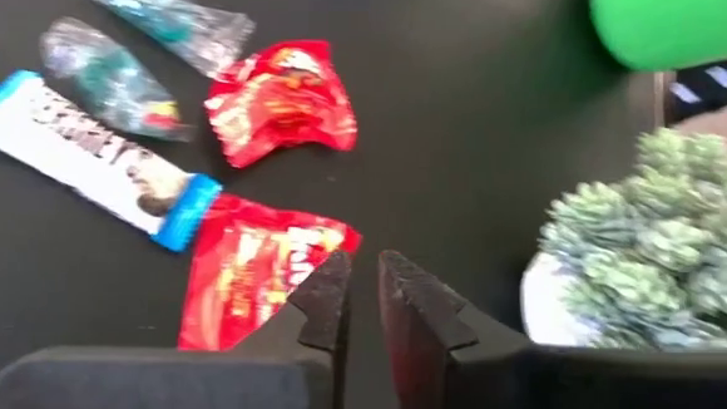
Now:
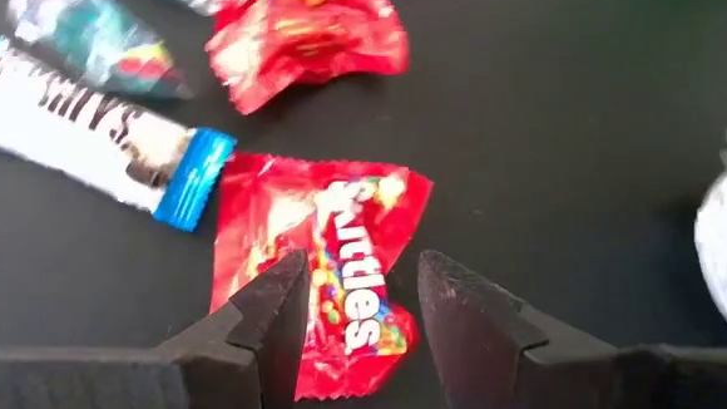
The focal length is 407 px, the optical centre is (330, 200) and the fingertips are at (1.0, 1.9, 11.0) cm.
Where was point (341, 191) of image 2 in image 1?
[298, 235]
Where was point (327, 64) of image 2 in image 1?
[296, 134]
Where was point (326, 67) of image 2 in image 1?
[295, 136]
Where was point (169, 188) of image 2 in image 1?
[168, 218]
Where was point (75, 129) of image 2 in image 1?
[97, 162]
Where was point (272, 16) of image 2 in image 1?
[263, 95]
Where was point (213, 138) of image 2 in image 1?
[207, 182]
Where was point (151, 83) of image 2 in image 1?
[162, 131]
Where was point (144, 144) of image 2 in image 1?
[153, 181]
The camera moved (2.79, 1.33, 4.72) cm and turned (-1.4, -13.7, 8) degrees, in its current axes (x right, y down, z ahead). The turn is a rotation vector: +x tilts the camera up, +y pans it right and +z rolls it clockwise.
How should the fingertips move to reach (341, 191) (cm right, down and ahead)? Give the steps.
Match in image 1: (298, 235)
Lens distortion: small
Without the rotation = (298, 235) rotated by (1.4, 13.7, -8) degrees = (400, 223)
Parallax in x = 400 - 341 = 59 px
Pixels from centre = 400 - 330 = 70 px
Depth = (focal length * move right - pixels from centre * move ahead) / parallax = (407 * 2.79 - 70 * 4.72) / 59 = (1135.53 - 330.4) / 59 = 805.13 / 59 = 13.6 cm
Right of the camera = (x - centre x) * depth / focal length = (341 - 330) * 13.6 / 407 = 0.4 cm
Down from the camera = (y - centre y) * depth / focal length = (191 - 200) * 13.6 / 407 = -0.3 cm
From the fingertips = (right, down, depth) - fingertips = (0.4, -0.3, 13.6) - (1.0, 1.9, 11.0) = (-0.6, -2.2, 2.6) cm
Would the fingertips close on that exact spot? no
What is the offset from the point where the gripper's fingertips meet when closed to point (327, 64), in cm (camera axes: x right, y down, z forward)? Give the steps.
Match in image 1: (296, 134)
Lens distortion: small
Without the rotation = (296, 134) rotated by (1.4, 13.7, -8) degrees = (384, 122)
Parallax in y = 122 - 64 = 58 px
Pixels from centre = 122 - 200 = -78 px
Depth = (focal length * move down - pixels from centre * move ahead) / parallax = (407 * 1.33 - (-78) * 4.72) / 58 = (541.31 - (-368.16)) / 58 = 909.47 / 58 = 15.7 cm
Right of the camera = (x - centre x) * depth / focal length = (327 - 330) * 15.7 / 407 = -0.1 cm
Down from the camera = (y - centre y) * depth / focal length = (64 - 200) * 15.7 / 407 = -5.2 cm
From the fingertips = (right, down, depth) - fingertips = (-0.1, -5.2, 15.7) - (1.0, 1.9, 11.0) = (-1.1, -7.1, 4.7) cm
Would the fingertips close on that exact spot? no
